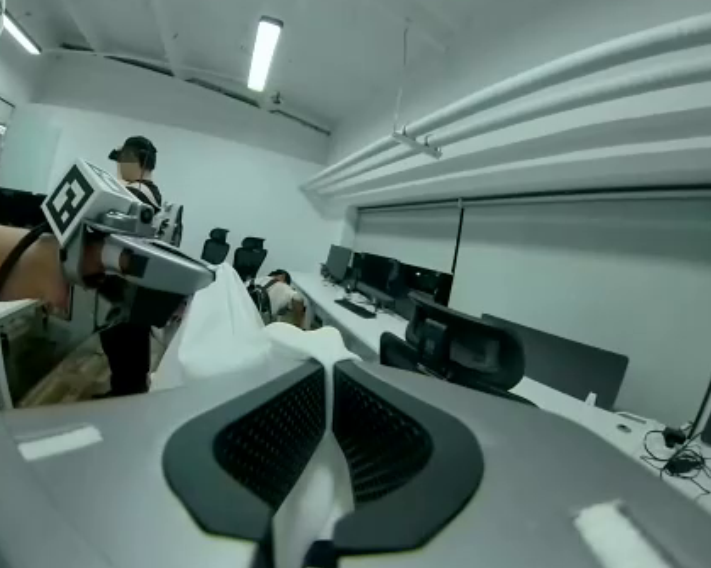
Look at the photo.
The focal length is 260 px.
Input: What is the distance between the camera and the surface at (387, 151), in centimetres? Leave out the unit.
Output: 194
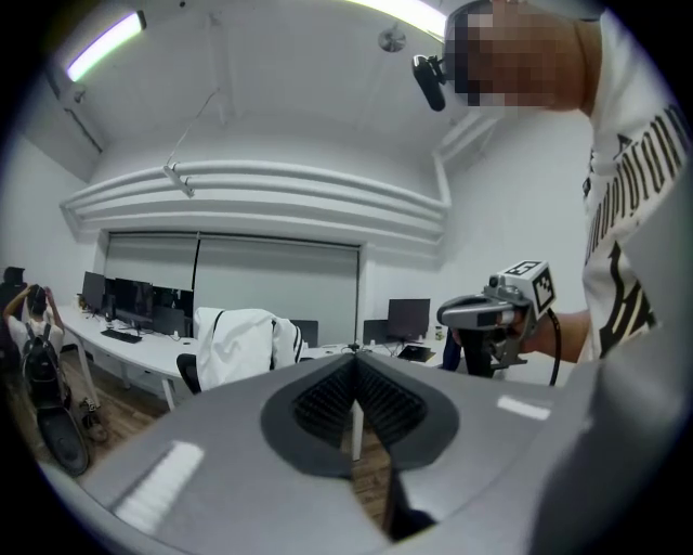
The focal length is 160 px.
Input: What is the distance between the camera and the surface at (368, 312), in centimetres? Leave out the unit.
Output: 157
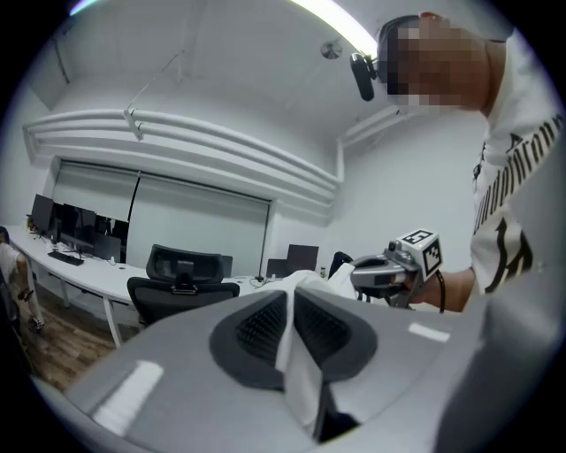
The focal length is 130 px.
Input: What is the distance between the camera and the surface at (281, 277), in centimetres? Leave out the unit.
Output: 164
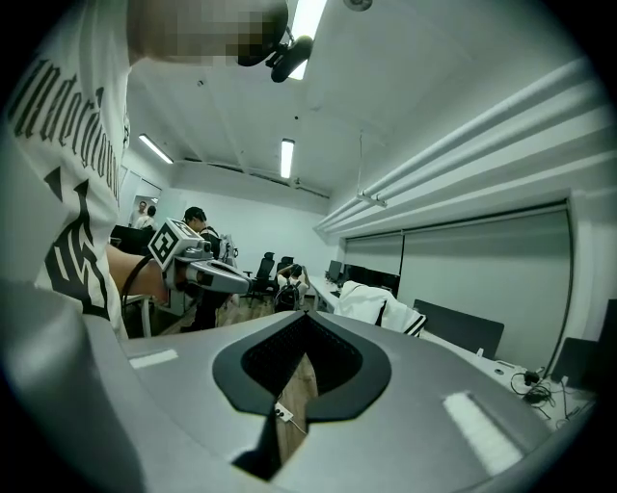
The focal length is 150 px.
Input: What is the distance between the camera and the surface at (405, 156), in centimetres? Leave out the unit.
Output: 142
